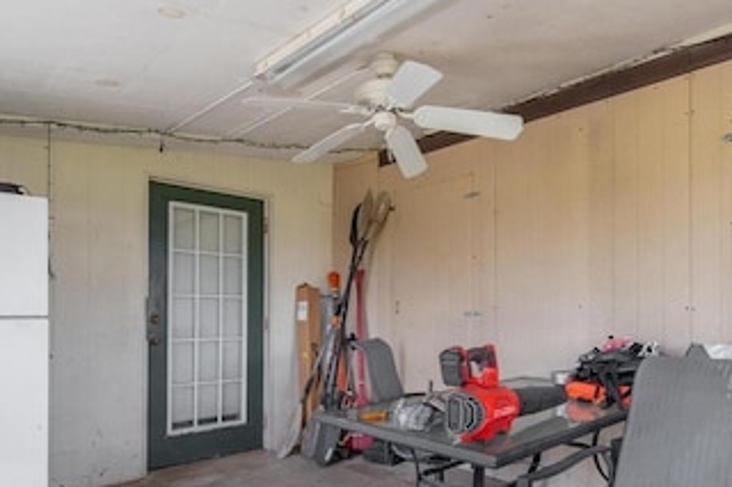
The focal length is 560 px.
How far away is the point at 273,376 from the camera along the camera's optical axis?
16.7 ft

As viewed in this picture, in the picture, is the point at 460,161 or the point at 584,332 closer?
the point at 584,332

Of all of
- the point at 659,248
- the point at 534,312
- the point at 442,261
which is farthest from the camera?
the point at 442,261

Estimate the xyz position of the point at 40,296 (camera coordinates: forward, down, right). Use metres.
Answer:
(3.08, 0.30, -1.69)

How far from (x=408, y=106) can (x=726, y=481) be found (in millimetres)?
2093

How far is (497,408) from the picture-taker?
79.3 inches

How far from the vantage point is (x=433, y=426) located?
2149 millimetres

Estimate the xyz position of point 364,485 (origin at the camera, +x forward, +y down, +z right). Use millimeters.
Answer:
(3872, 1758, 15)

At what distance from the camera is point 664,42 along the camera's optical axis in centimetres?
292

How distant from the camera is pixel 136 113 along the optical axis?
3.94 m

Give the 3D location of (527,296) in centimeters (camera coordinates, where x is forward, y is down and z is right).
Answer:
(377, 38, 115)

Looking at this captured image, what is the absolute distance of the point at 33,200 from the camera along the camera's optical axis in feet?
10.1

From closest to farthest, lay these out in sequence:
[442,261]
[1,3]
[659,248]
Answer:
[1,3] < [659,248] < [442,261]

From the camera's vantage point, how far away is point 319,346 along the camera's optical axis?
5126 millimetres

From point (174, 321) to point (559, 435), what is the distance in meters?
3.47

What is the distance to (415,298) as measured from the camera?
4.67 meters

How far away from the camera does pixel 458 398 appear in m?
2.02

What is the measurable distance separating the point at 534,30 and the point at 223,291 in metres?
3.34

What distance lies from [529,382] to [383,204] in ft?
7.83

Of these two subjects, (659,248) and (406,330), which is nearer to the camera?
(659,248)

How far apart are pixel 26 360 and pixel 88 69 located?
1575mm

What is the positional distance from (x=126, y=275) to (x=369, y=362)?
2084 mm
